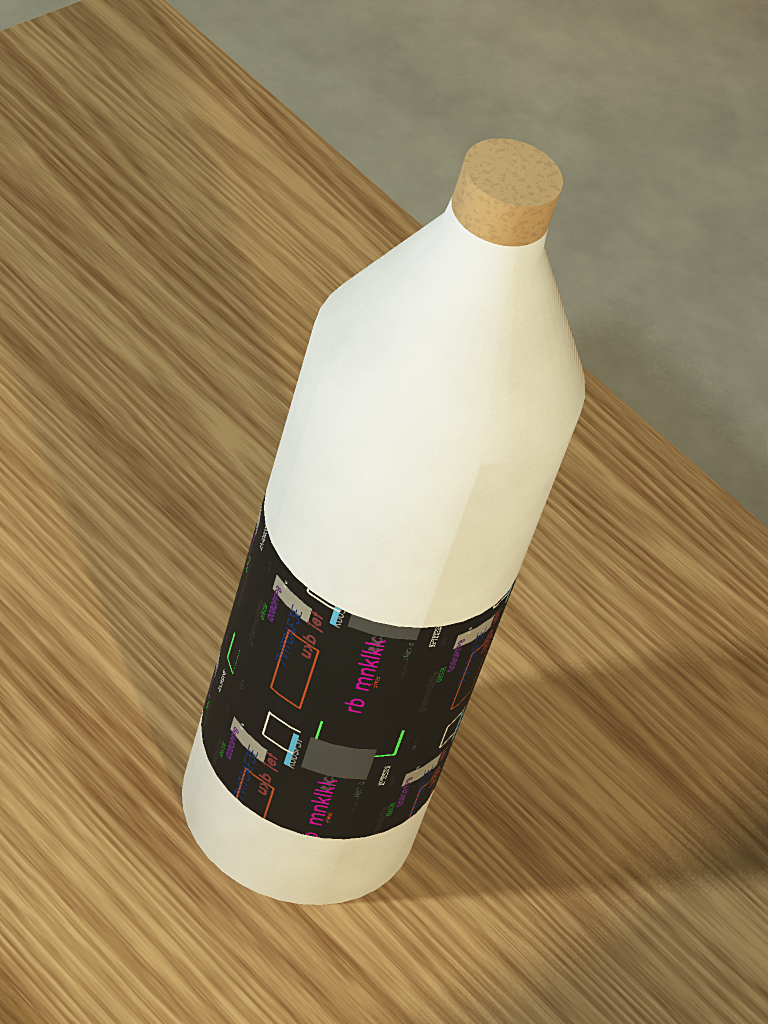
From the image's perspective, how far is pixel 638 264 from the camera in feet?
7.514

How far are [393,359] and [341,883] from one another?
0.797 feet

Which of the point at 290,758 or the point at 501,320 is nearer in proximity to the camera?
the point at 501,320

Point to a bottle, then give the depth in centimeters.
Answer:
(388, 542), 91.7 centimeters

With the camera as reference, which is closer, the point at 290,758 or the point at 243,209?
the point at 290,758

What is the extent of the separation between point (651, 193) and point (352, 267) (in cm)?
109.5

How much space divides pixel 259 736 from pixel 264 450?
227 millimetres

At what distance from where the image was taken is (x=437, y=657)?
37.84 inches

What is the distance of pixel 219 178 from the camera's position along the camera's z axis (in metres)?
1.315

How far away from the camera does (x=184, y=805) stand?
106.9 cm

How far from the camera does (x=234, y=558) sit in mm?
1160

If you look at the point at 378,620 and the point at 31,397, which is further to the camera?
the point at 31,397

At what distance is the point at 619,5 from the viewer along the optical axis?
8.268 feet

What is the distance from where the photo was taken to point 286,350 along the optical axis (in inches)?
49.15

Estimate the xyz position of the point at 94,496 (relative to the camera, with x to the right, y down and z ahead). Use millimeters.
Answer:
(-115, -6, 1166)

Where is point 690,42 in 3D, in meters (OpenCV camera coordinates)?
(0.262, -0.401, 2.507)

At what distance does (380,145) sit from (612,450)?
110.3 cm

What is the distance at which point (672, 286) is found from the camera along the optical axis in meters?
2.281
